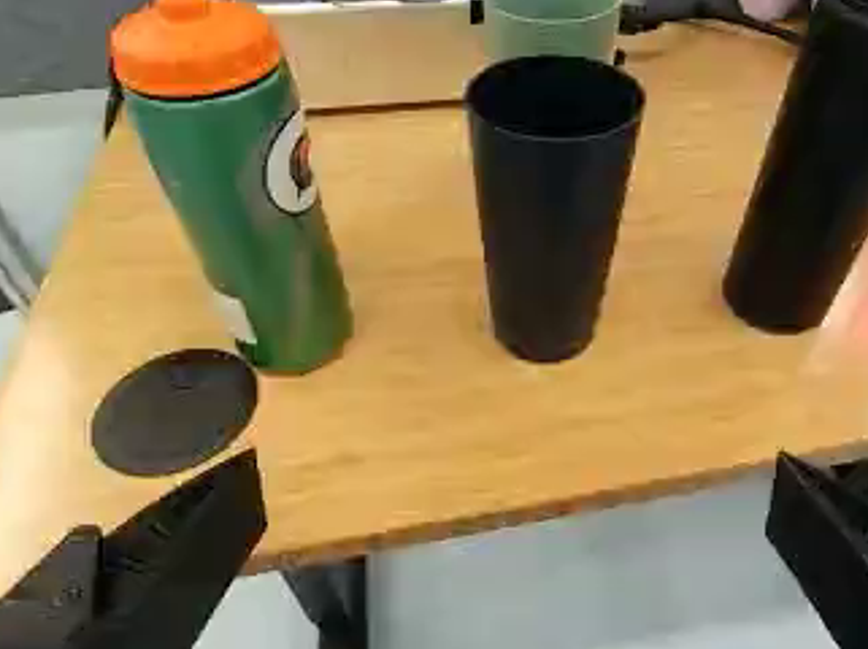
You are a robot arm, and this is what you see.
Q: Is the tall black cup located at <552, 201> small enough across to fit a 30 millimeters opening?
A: no
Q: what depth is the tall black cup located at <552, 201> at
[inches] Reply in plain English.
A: Relative to the camera, the tall black cup located at <552, 201> sits at a depth of 12.5 inches.
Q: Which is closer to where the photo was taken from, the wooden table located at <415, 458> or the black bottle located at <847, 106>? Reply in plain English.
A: For the wooden table located at <415, 458> versus the black bottle located at <847, 106>, closer to the camera is the black bottle.
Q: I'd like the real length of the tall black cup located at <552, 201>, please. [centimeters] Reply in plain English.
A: Tip to tip, the tall black cup located at <552, 201> measures about 18.0 centimeters.
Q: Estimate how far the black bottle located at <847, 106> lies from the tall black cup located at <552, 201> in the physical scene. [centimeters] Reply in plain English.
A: Between the tall black cup located at <552, 201> and the black bottle located at <847, 106>, the distance is 15.5 centimeters.
